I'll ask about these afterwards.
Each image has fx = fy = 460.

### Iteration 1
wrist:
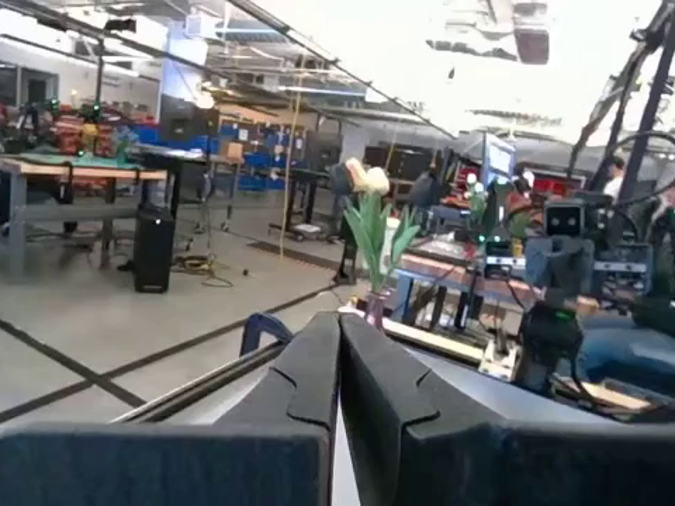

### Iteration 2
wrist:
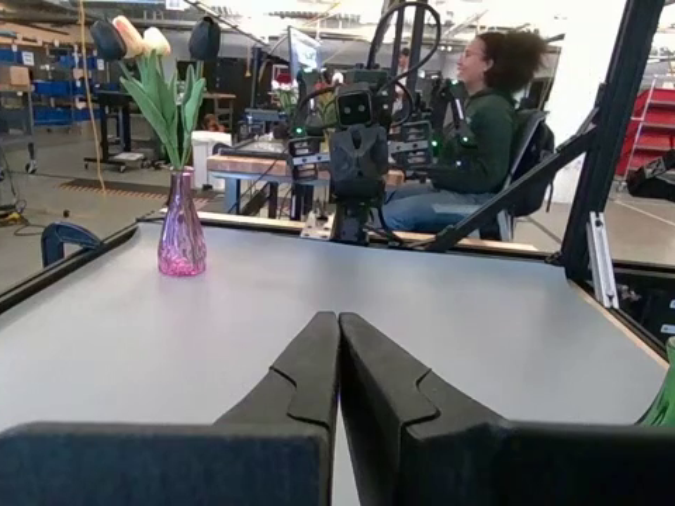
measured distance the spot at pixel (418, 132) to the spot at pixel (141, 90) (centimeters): 39
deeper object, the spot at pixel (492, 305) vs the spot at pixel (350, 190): spot at pixel (350, 190)
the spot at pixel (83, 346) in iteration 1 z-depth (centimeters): 237
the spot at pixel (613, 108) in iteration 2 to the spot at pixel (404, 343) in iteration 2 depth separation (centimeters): 18
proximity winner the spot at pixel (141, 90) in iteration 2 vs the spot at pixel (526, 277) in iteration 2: spot at pixel (141, 90) in iteration 2
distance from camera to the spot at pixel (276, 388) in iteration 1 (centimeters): 7
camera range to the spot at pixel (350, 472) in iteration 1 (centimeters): 48
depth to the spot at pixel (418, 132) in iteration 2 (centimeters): 68
